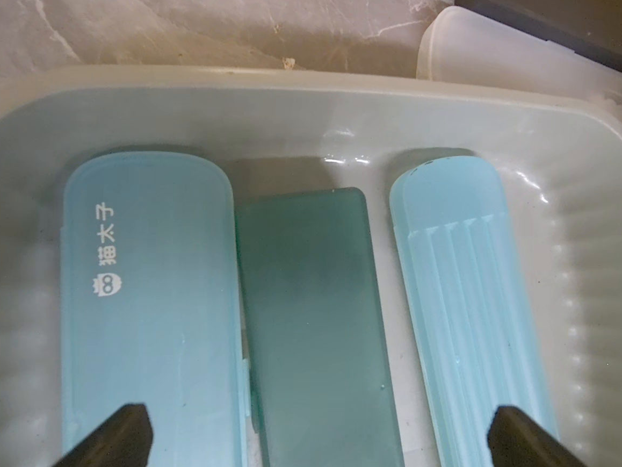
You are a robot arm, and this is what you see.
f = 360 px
> Which side of the image has the frosted white pencil case at (481, 49) in it, right or left?
[a] right
[b] left
a
> If you stood in front of the camera, facing it, which way, right or left, would you turn your head to look straight at the frosted white pencil case at (481, 49)?
[a] right
[b] left
b
